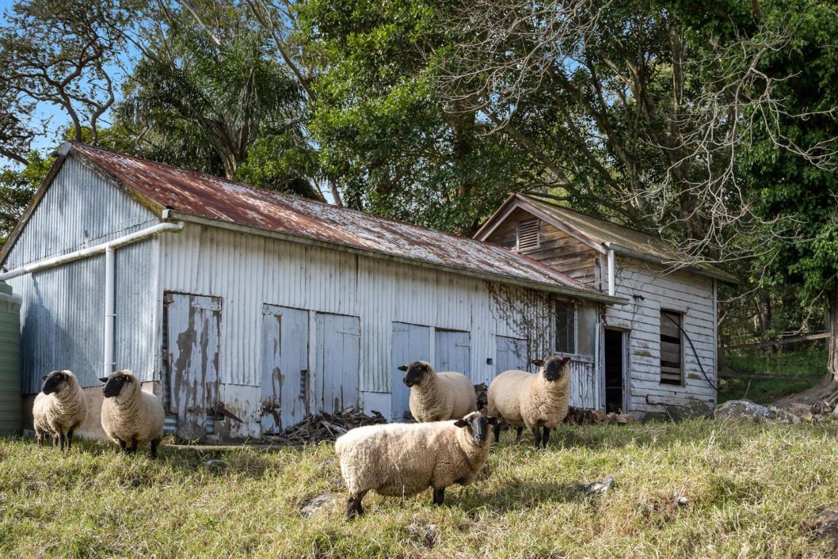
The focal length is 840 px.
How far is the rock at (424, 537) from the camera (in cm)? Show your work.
Edges: (407, 530), (439, 530)
Physical size ≈ 30.8 cm
Size in pixels = 439 − 407 = 32 px
Distance from the camera = focal length × physical size ÷ size in pixels = 840 × 30.8 ÷ 32 = 808.5 cm
